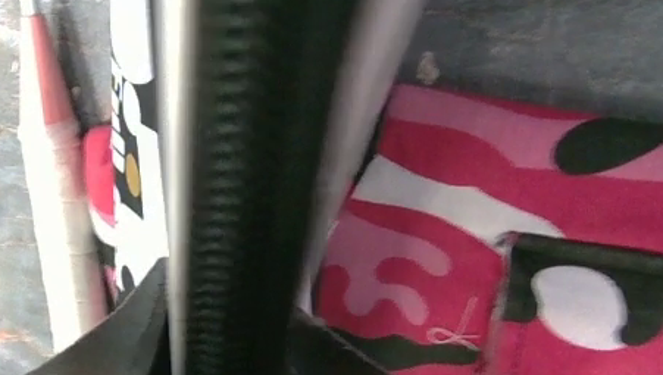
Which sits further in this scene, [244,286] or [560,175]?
[560,175]

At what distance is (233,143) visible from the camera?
5.8 centimetres

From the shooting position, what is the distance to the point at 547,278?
8.05 inches

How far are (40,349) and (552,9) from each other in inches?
11.30

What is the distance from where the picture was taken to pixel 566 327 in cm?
20.4

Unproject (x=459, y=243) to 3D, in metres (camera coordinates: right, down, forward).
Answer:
(0.039, 0.018, 0.212)

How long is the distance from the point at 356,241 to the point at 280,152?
16.3 centimetres

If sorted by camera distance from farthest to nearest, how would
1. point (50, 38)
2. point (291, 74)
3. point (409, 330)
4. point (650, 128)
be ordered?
point (50, 38) → point (409, 330) → point (650, 128) → point (291, 74)

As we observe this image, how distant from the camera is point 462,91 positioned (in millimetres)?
218

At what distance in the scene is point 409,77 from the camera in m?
0.221

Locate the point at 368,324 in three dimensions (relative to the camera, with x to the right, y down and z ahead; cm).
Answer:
(1.2, 4.8, 22.6)

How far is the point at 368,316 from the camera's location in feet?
0.740

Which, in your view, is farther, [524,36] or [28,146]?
[28,146]

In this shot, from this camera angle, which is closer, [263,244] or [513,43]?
[263,244]

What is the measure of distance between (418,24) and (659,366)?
4.90 inches

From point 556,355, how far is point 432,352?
0.038 meters

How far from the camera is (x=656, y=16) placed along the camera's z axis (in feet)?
0.649

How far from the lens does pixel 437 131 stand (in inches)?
8.13

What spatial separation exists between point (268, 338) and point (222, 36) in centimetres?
3.6

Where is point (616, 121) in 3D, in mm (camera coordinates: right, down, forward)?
(81, -19, 201)

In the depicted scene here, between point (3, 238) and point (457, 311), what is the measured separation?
223mm

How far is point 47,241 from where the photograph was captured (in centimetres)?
26.4

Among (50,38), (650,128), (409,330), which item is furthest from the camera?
(50,38)
